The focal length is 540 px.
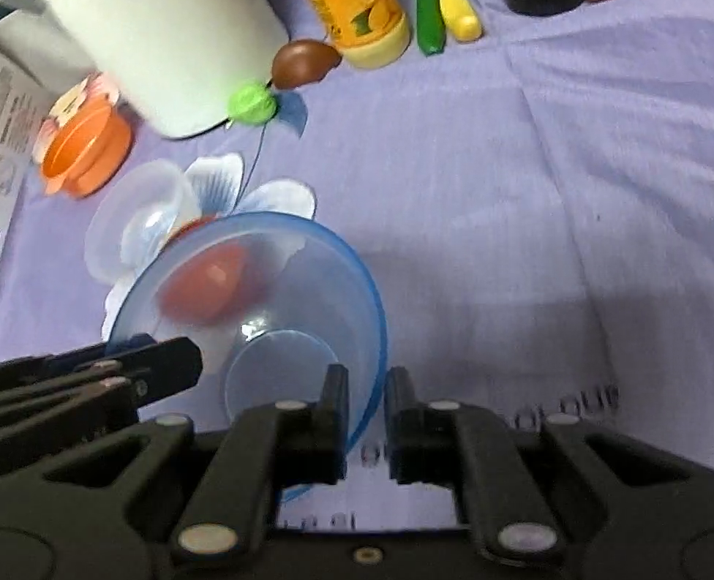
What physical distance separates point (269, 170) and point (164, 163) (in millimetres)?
92

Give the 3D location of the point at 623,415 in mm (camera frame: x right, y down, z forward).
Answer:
(108, 53, 198)

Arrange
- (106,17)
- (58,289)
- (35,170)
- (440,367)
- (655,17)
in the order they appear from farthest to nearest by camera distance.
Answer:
(35,170) → (58,289) → (106,17) → (655,17) → (440,367)

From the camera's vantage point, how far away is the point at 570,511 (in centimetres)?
7.1

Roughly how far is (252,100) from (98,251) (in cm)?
16.8

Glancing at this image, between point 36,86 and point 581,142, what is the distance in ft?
2.03

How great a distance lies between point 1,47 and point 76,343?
436mm

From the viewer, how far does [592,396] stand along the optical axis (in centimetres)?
20.8

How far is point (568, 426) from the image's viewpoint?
0.282ft

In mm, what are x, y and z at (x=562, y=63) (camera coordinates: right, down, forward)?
(123, -134, 289)

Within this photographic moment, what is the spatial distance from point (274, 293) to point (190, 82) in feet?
0.84

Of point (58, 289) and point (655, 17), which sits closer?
point (655, 17)

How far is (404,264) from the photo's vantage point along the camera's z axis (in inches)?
10.92

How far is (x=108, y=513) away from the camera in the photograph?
0.06 m

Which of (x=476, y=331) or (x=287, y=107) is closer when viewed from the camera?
(x=476, y=331)

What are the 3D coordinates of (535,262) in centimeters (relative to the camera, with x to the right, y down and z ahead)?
(8.4, -1.2, 24.7)

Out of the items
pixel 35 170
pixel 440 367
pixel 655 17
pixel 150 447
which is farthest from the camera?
pixel 35 170

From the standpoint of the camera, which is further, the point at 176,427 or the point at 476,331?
the point at 476,331

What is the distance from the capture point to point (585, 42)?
288 millimetres

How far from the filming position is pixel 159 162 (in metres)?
0.38

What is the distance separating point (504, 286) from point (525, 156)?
0.08 meters

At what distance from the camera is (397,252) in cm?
28.3

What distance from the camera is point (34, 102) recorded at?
546mm
